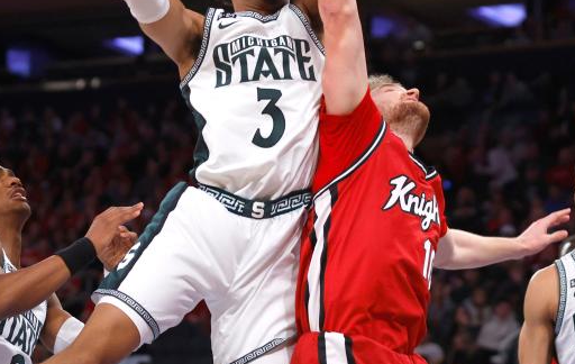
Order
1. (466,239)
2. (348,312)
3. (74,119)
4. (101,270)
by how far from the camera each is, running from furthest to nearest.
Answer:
1. (74,119)
2. (101,270)
3. (466,239)
4. (348,312)

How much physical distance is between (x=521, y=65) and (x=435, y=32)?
3.51 m

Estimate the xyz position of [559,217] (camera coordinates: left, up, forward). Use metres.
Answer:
(-1.19, -0.15, 6.10)

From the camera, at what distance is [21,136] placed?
21.6 metres

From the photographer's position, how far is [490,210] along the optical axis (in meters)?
16.6

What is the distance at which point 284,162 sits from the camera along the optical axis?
4809 mm

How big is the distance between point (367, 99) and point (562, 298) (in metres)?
2.11

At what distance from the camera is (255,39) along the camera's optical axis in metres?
4.98

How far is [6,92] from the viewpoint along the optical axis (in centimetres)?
2261

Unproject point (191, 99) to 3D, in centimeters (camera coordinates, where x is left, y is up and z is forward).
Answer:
(35, 30, 503)

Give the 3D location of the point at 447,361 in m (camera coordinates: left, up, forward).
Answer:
(-1.57, -1.76, 13.70)

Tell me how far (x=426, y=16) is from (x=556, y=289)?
1697 centimetres

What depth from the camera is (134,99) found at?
857 inches

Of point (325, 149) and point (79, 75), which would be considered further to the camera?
point (79, 75)

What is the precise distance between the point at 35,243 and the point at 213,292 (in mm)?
13981

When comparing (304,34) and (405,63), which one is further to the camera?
(405,63)

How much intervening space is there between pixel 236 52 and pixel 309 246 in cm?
77

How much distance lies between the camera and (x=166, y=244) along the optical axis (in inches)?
187

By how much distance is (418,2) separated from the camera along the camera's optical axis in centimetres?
2251

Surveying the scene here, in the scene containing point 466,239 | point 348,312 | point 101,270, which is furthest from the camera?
point 101,270

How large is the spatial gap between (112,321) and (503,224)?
466 inches

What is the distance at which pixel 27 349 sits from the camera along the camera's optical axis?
581 centimetres
